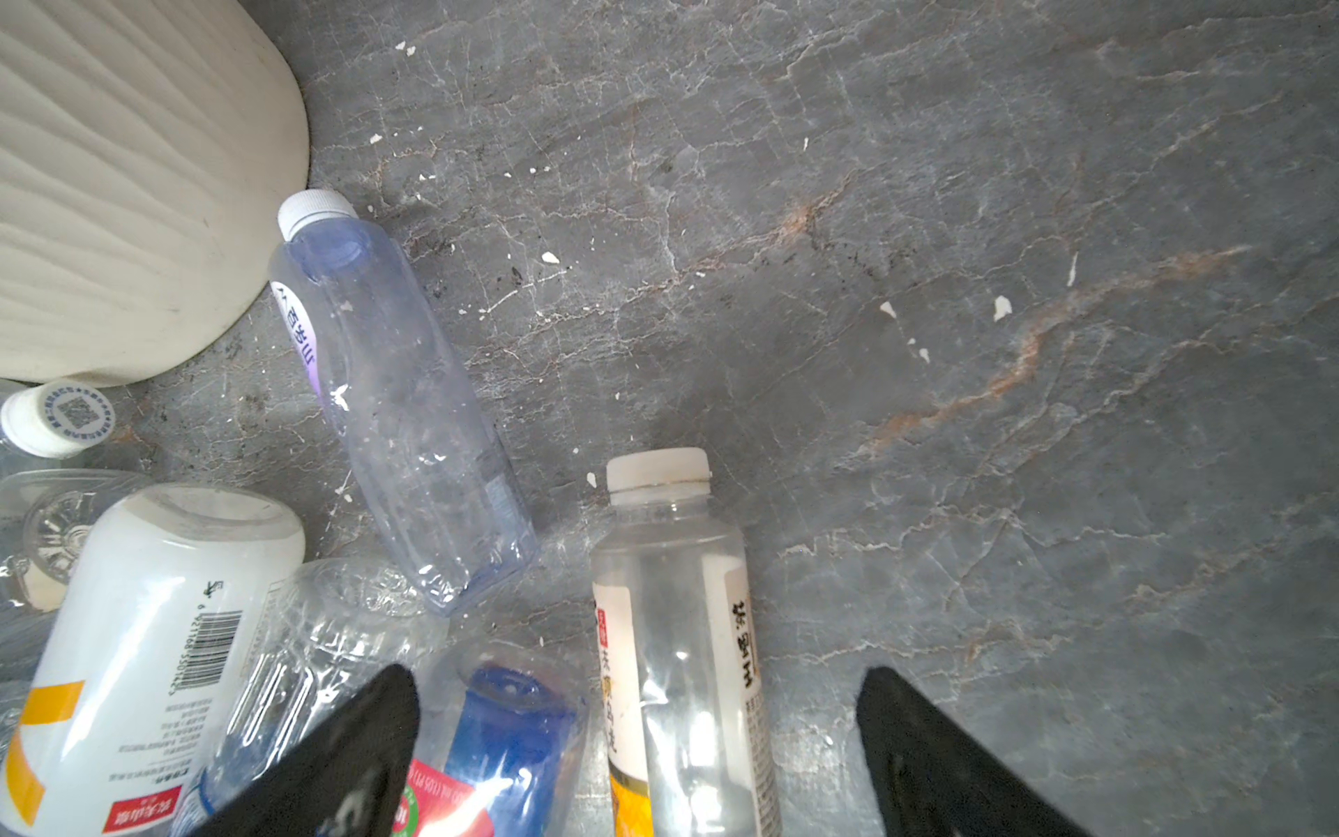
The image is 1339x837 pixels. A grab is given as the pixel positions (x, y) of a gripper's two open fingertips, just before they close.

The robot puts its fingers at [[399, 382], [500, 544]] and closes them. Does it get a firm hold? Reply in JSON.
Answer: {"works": false, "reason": "too_narrow"}

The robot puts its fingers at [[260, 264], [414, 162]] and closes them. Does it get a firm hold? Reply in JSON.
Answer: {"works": false, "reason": "slips"}

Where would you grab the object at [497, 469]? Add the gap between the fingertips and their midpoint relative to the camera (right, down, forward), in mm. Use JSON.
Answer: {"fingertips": [[331, 445], [478, 317]], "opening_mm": 84, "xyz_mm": [-104, -15, 209]}

